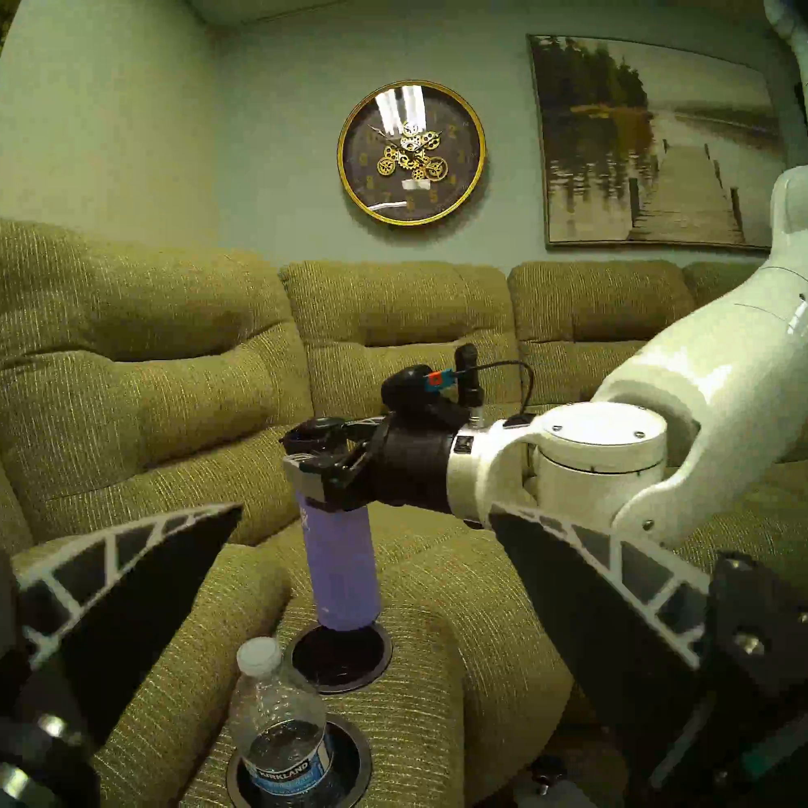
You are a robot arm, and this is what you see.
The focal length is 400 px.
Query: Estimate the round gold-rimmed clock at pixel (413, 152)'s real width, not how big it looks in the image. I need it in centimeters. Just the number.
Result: 60.2
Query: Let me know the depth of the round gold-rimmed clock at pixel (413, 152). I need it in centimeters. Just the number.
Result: 153.4
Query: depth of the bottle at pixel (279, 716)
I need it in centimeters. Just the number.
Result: 22.8
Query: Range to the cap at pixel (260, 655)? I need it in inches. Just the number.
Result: 9.3
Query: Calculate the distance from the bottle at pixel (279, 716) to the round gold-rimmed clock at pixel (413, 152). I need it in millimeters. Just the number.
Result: 1802
